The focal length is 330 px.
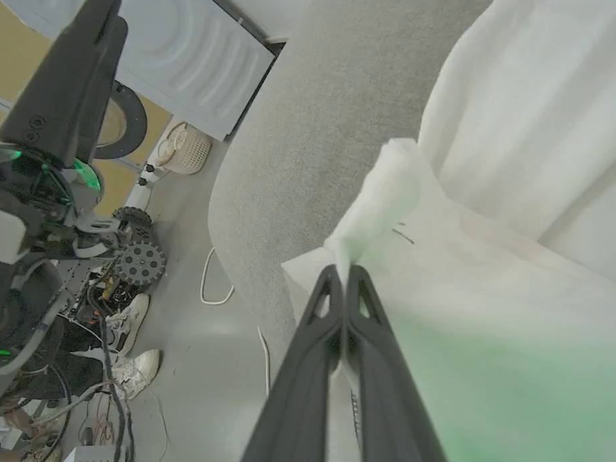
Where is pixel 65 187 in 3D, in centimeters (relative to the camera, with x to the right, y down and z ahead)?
(-11.6, -2.1, 16.8)

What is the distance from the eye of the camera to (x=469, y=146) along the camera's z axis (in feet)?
0.490

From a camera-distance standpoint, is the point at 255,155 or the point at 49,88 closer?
the point at 49,88

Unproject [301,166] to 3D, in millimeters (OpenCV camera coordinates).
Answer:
(-5, -49, 257)

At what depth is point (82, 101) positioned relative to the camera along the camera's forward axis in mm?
166

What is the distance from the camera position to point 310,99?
11.09 inches

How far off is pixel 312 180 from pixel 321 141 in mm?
32

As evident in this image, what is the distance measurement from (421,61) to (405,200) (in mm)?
107

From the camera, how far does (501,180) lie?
13.2cm

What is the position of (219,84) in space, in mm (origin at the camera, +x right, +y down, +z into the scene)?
(-400, -660, 1539)

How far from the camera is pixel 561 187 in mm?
114

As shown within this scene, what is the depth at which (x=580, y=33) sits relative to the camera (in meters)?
0.125

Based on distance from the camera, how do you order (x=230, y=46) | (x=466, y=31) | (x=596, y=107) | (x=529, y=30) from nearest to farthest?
(x=596, y=107) → (x=529, y=30) → (x=466, y=31) → (x=230, y=46)

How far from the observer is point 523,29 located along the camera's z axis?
14.6 centimetres

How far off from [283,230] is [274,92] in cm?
17.9

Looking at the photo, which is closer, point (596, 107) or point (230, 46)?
point (596, 107)

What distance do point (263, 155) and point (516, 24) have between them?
224 millimetres

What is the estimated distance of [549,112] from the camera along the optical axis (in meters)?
0.124

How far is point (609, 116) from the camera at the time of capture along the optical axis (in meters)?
0.107

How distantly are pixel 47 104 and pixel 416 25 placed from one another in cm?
21.1

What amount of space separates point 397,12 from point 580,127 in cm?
17.6

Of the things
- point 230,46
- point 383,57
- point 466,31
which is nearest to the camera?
point 466,31

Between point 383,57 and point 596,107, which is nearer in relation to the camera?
point 596,107
